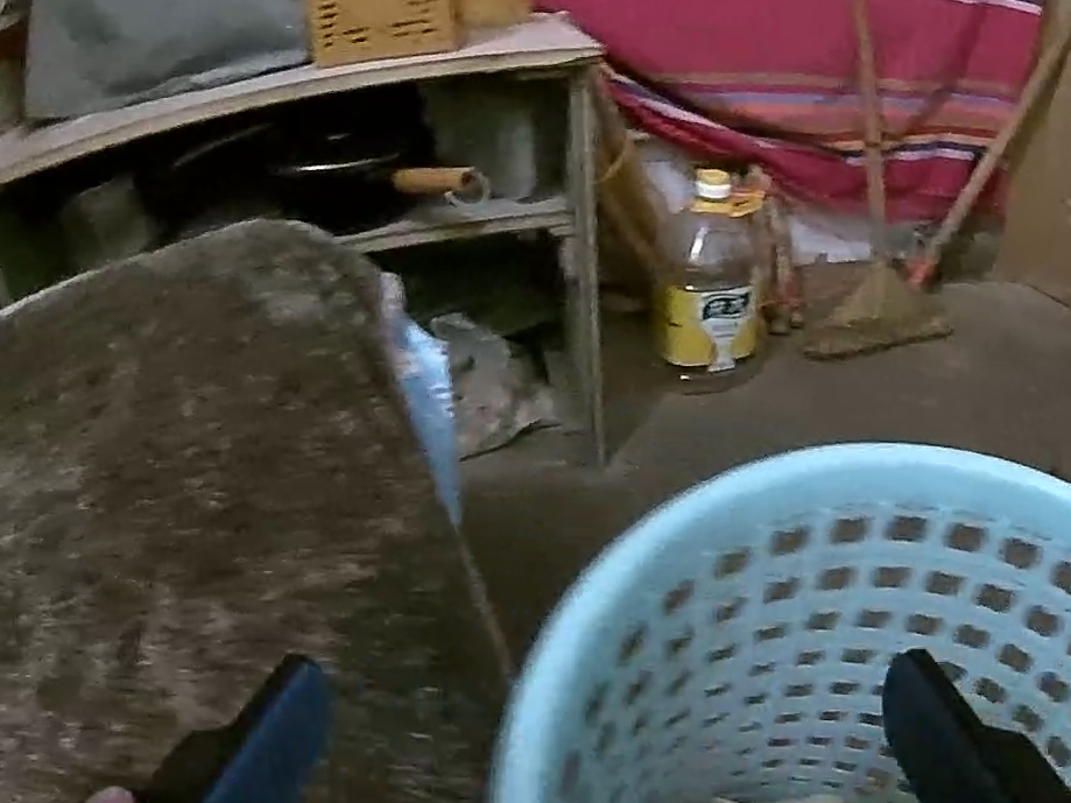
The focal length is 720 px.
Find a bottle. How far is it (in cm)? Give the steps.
Position in the image: (705, 303)
Endpoints: (708, 169), (708, 388)
Size in pixels = 388 - 169 = 219 px
True size ≈ 33.7 cm
Depth = focal length × true size / size in pixels = 720 × 33.7 / 219 = 110.8 cm
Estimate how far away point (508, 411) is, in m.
1.019
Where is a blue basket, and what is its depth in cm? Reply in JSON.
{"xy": [718, 655], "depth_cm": 26.1}
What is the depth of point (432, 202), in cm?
78.2
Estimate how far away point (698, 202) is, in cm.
97.7
